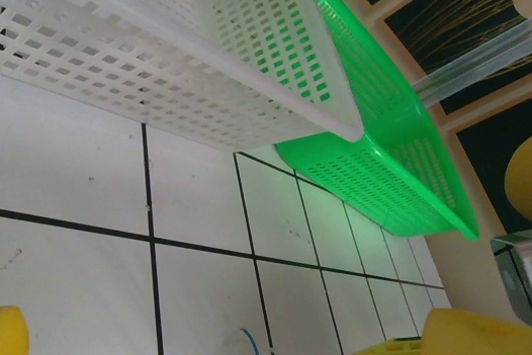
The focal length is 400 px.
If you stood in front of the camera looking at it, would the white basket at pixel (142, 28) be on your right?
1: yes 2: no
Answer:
1
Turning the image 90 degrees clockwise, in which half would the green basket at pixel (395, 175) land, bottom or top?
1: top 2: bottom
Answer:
2
